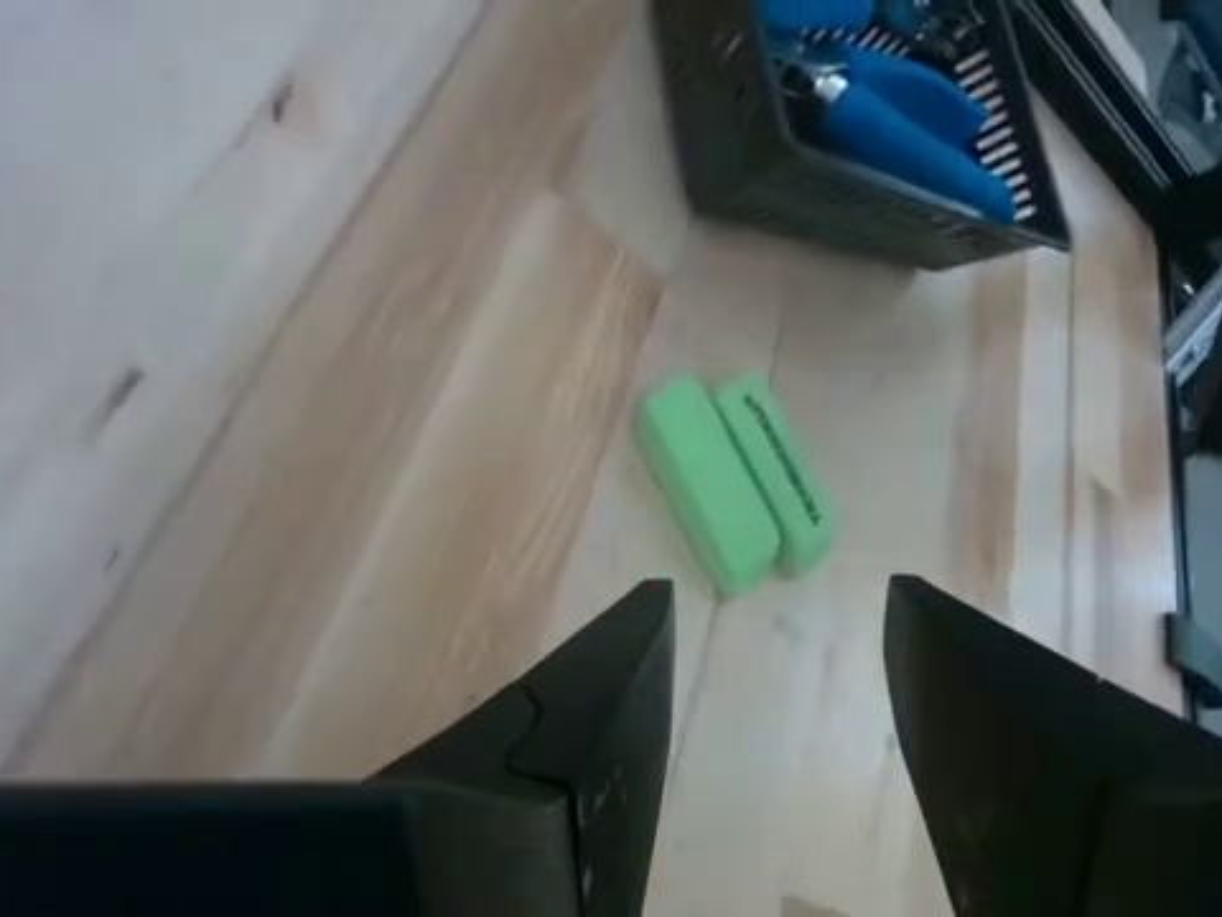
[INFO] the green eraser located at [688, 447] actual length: 5.8 centimeters
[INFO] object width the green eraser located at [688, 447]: 2.3 centimeters
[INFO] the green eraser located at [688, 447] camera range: 21.9 centimeters
